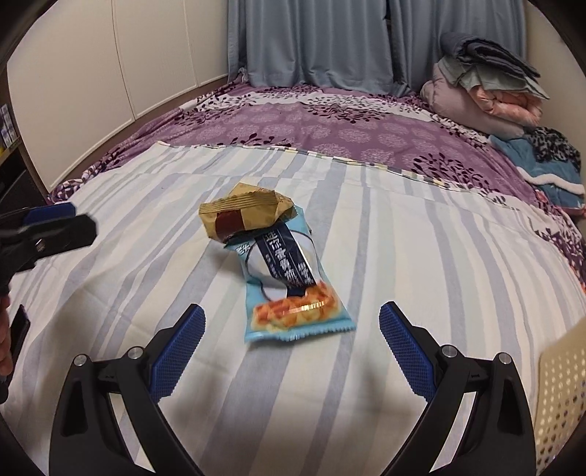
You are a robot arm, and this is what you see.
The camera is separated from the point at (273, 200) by 15.1 cm.
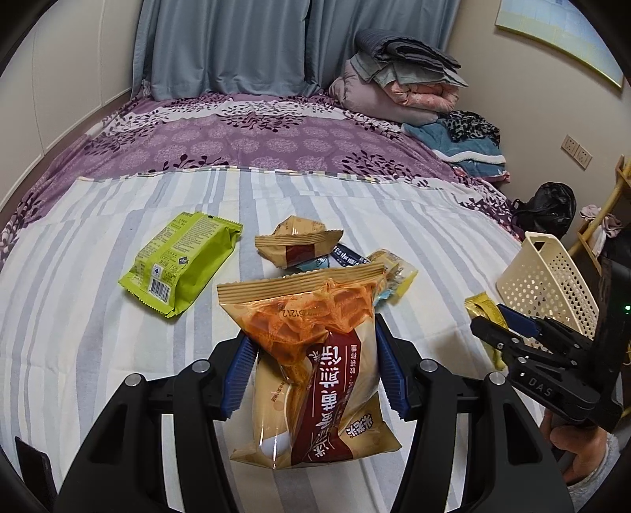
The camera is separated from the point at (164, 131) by 63.3 cm.
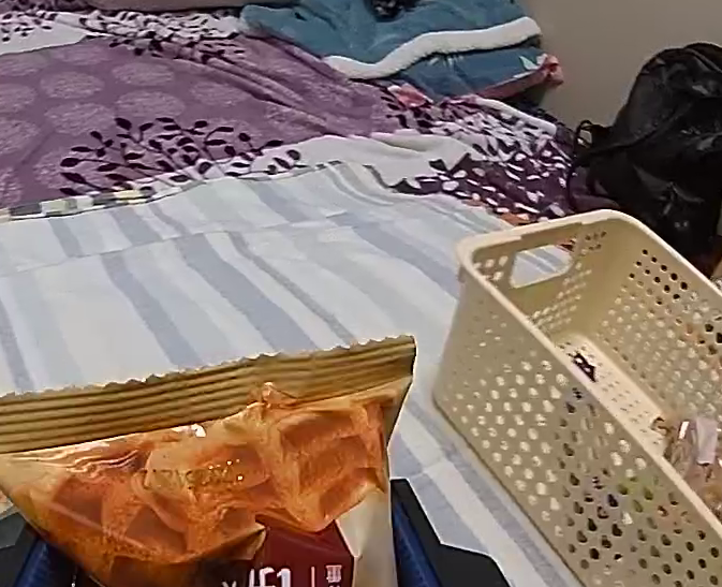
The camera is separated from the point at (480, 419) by 37.5 cm.
